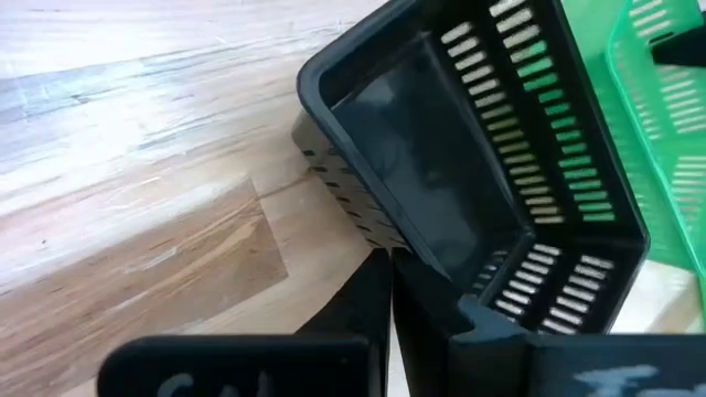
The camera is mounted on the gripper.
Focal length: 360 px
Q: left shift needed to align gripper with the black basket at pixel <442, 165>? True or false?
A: False
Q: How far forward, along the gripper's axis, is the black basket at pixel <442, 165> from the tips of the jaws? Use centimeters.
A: 6.1
